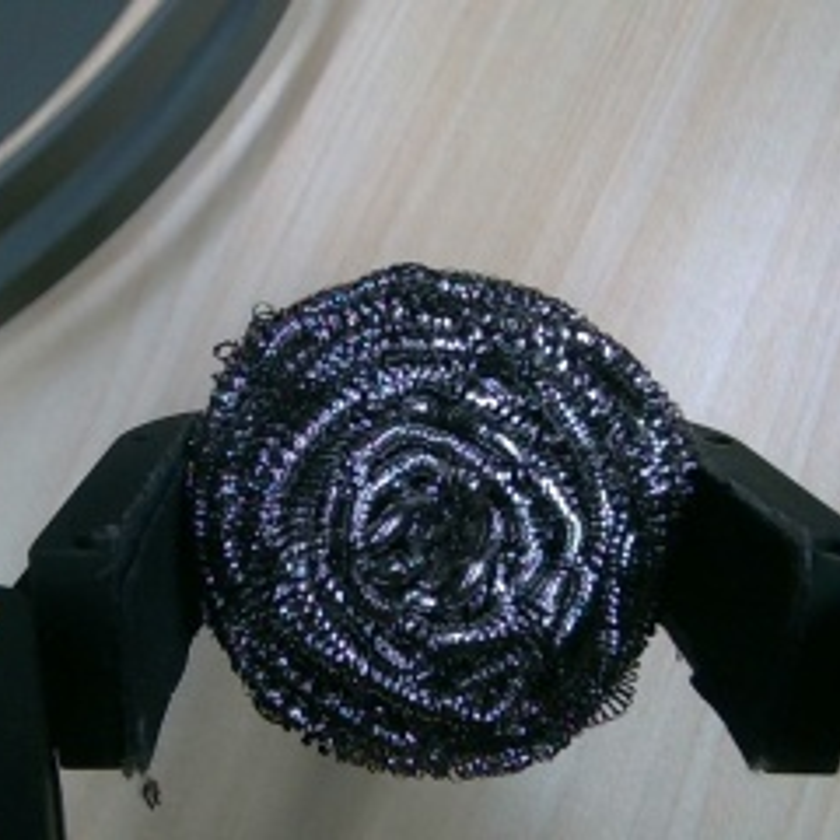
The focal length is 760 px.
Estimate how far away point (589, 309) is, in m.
0.171
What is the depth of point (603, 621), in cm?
8.2
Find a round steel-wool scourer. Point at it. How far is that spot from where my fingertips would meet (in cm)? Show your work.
Where the fingertips would meet: at (418, 470), depth: about 11.4 cm
Round steel-wool scourer: at (442, 463), depth: about 8.0 cm
Ahead = object depth - fingertip depth = 8.0 - 11.4 = -3.4 cm
Right of the fingertips: about 0.0 cm
Down from the fingertips: about -0.3 cm
Total distance = sqrt(ahead^2 + right^2 + down^2) = sqrt((-3.4)^2 + 0.0^2 + (-0.3)^2) = 3.4 cm
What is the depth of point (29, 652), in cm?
6.2
